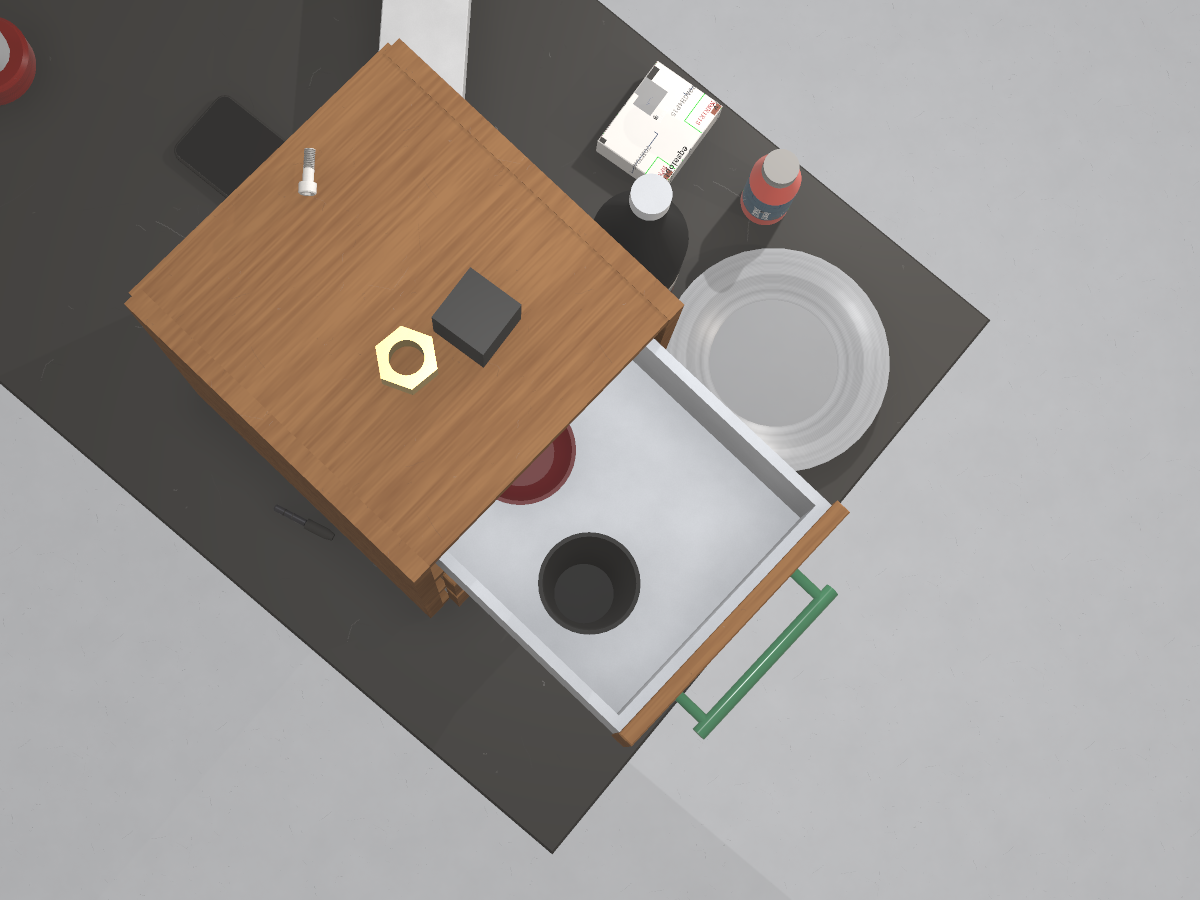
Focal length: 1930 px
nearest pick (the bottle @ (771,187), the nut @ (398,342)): nut
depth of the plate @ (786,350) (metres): 1.67
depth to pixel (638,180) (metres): 1.38
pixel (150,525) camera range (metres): 2.49
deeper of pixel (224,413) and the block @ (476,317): pixel (224,413)
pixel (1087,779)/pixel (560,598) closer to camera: pixel (560,598)
